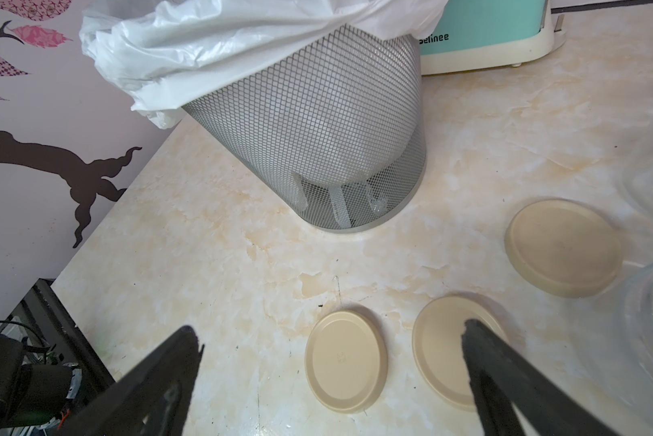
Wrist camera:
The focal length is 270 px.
gap fingertips the white bin liner at (201, 17) ... 0.14m
the round beige lid at (346, 366) left/right of gripper ... right
the round beige lid at (346, 366) along-axis offset from the gripper tips ... 0.11m
